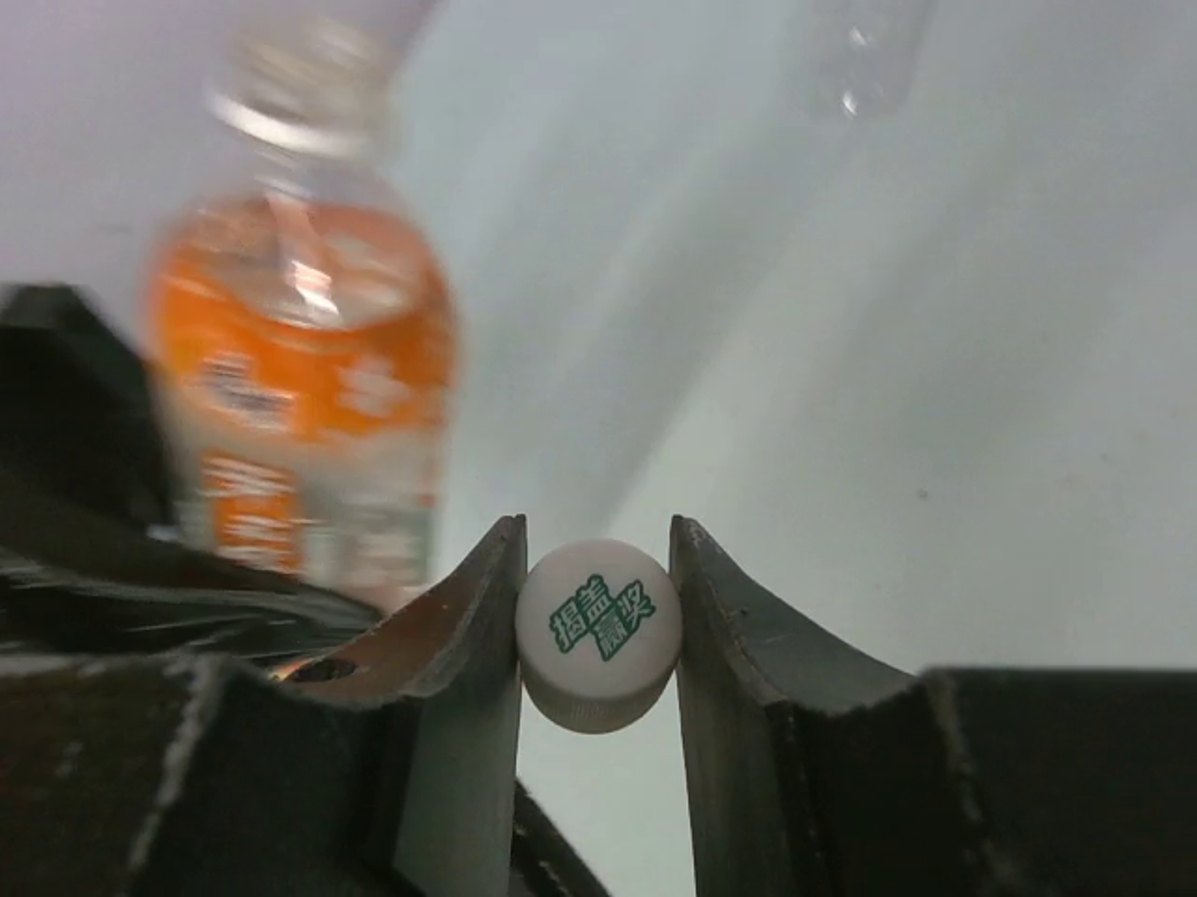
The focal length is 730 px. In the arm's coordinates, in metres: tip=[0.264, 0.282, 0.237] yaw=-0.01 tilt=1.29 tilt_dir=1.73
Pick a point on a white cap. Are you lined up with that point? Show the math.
White cap: at (601, 608)
Where the gripper would land if lowered vertically: (859, 636)
Error right in the picture ≈ 0.013 m, ignoring height (the point only appears left of the landing spot because of the viewpoint)
Error up in the picture ≈ -0.019 m, ignoring height (the point only appears above the landing spot because of the viewpoint)
Picture right, in the arm's axes = (cos(yaw), sin(yaw)) = (cos(-0.01), sin(-0.01)) = (1.000, -0.010)
Picture up, in the arm's axes = (-sin(yaw), cos(yaw)) = (0.010, 1.000)
Move = error right * picture right + error up * picture up = 0.013 * (1.000, -0.010) + (-0.019) * (0.010, 1.000) = (0.013, -0.019) m
Target = tip + move = (0.264, 0.282) + (0.013, -0.019) = (0.277, 0.263) m
Length of the move = sqrt(0.013^2 + (-0.019)^2) = 0.023 m
Lined up (within 0.02 m)? 0.023 >= 0.02, so no
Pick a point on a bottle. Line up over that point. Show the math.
Bottle: at (305, 322)
Where the gripper would land if lowered vertically: (859, 636)
Error right in the picture ≈ -0.038 m
Error up in the picture ≈ 0.038 m
Picture right, in the arm's axes = (cos(yaw), sin(yaw)) = (cos(-0.01), sin(-0.01)) = (1.000, -0.010)
Picture up, in the arm's axes = (-sin(yaw), cos(yaw)) = (0.010, 1.000)
Move = error right * picture right + error up * picture up = -0.038 * (1.000, -0.010) + 0.038 * (0.010, 1.000) = (-0.038, 0.038) m
Target = tip + move = (0.264, 0.282) + (-0.038, 0.038) = (0.226, 0.320) m
Length of the move = sqrt((-0.038)^2 + 0.038^2) = 0.054 m
Already lined up (within 0.02 m)? 0.054 >= 0.02, so no
